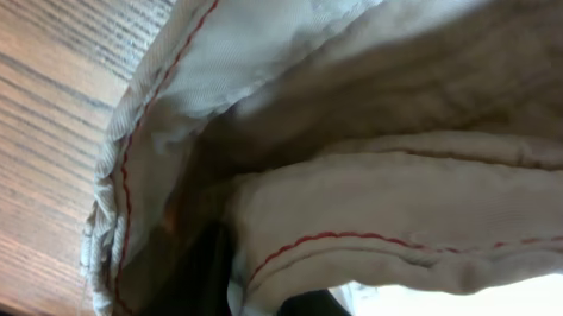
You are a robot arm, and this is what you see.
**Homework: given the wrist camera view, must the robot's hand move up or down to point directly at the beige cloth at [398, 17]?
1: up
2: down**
1: up

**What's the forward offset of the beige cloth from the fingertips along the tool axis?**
2.6 cm

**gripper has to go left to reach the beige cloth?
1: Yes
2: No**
2: No

